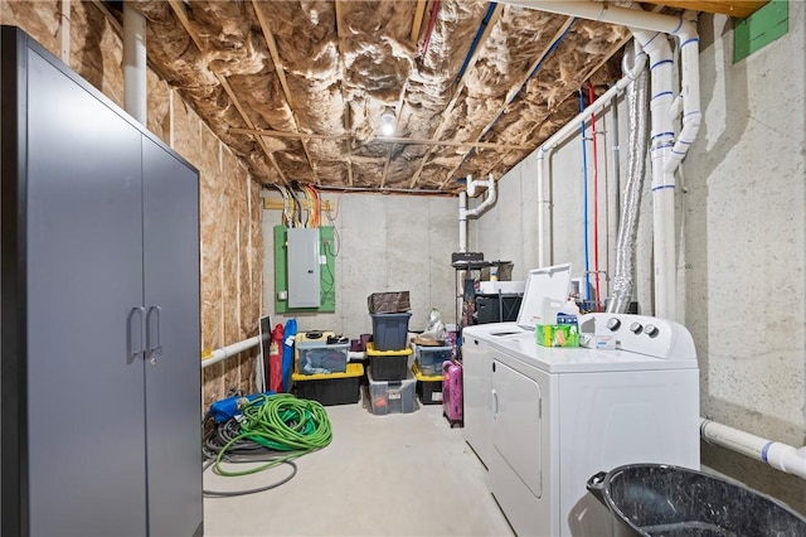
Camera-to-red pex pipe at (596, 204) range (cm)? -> 222
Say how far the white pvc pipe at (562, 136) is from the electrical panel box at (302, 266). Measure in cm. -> 252
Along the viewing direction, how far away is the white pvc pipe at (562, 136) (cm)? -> 245
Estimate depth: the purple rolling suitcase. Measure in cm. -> 275
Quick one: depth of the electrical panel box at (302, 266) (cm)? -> 379
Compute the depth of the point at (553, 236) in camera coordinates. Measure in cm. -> 270
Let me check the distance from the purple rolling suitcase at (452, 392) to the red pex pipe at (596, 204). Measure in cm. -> 155
